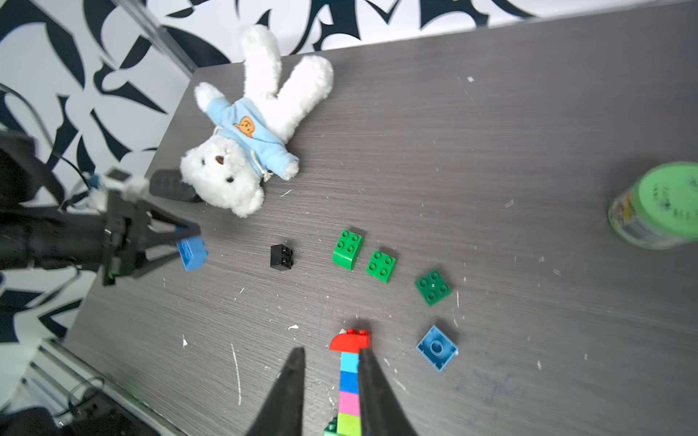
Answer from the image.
Prompt: in the picture how much farther away point column 551, row 24 is than point column 112, row 221
Response: 0.118 m

Prompt: in the picture how much farther away point column 454, row 76 is than point column 603, row 141
Response: 0.106 m

Prompt: Looking at this photo, what's the depth of point column 353, row 207?
Response: 0.394 m

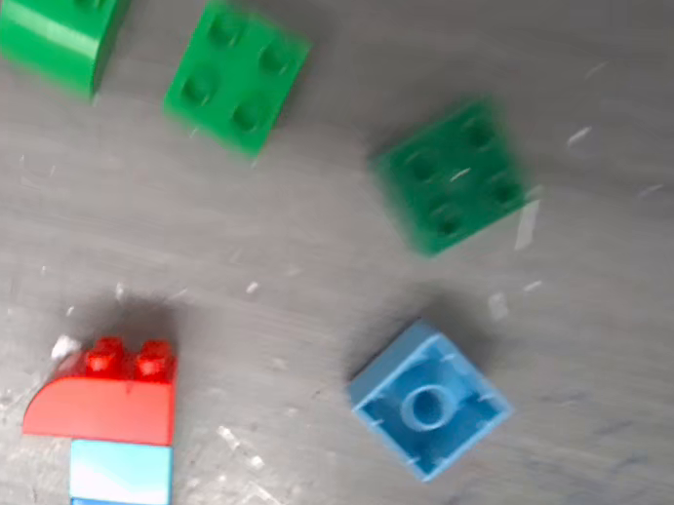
Prompt: Looking at this photo, what's the depth of point column 425, row 106?
Response: 0.222 m

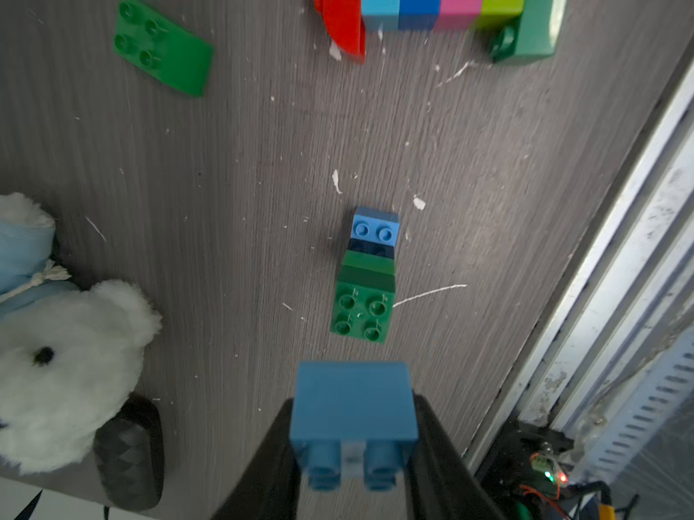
Prompt: Looking at this photo, what's the depth of point column 135, row 365?
Response: 0.264 m

